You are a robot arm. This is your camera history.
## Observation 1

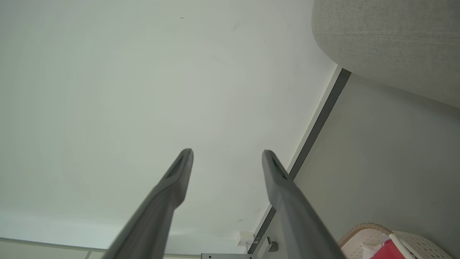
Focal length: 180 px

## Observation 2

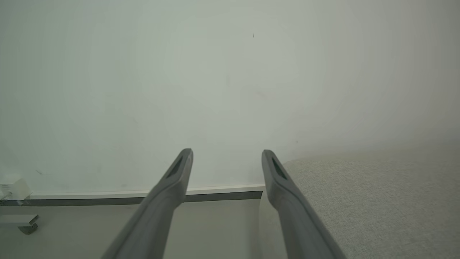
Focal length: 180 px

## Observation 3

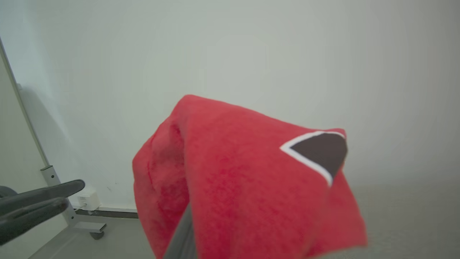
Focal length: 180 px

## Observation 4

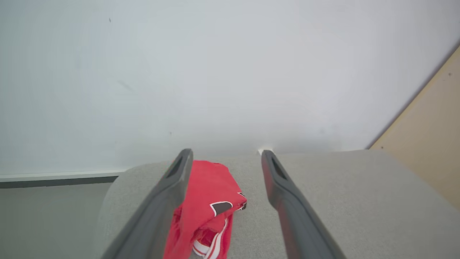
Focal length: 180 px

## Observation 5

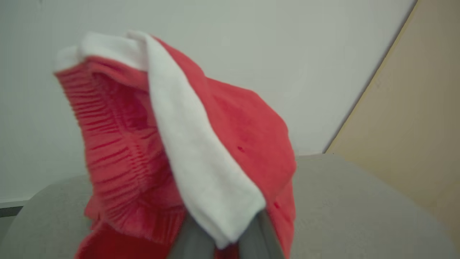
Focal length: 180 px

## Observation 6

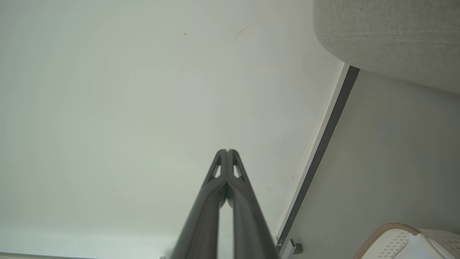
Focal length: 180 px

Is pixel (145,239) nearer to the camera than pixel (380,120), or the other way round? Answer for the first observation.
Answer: Should be pixel (145,239).
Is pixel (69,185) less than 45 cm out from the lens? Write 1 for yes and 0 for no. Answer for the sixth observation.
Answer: 0
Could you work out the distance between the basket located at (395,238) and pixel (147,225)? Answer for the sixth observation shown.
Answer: roughly 99.5 cm
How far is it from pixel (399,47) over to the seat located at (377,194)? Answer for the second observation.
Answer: It's about 50.3 cm.
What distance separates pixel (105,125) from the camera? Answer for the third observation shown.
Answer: The depth is 74.9 cm.
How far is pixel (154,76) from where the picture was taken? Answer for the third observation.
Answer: Its depth is about 63.3 cm.
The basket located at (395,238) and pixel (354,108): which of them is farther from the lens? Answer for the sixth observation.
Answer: Pixel (354,108), I'd say.
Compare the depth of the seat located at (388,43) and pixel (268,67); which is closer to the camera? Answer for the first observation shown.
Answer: Closer: the seat located at (388,43)
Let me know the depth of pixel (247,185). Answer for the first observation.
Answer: About 86.2 cm from the camera.
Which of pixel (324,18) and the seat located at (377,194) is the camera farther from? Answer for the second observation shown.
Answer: Pixel (324,18), by depth.
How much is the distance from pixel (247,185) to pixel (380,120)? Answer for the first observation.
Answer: Approximately 57.8 cm.
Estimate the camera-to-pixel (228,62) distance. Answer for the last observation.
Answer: Estimated at 55.8 cm.
